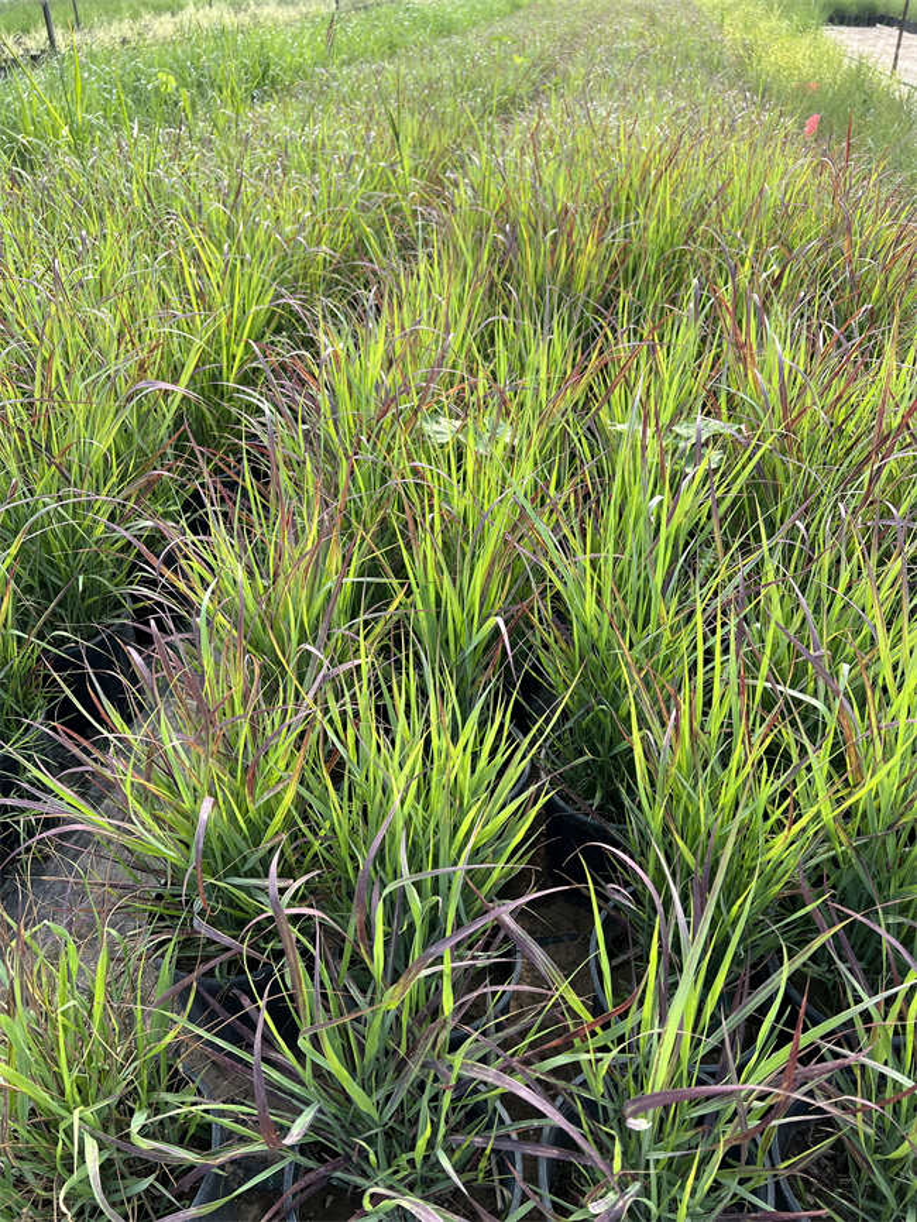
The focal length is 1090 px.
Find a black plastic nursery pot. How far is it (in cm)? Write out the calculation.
Position in the image: (569, 1146)
Edge pixels: (543, 1143), (775, 1197)
Size in pixels = sqrt((775 - 543)^2 + (1197 - 1143)^2) = 238 px
True size ≈ 25.0 cm
Distance from the camera = focal length * true size / size in pixels = 1090 * 25.0 / 238 = 114.5 cm
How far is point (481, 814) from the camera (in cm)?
127.7
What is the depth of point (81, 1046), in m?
1.17
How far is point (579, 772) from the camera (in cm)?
158.3
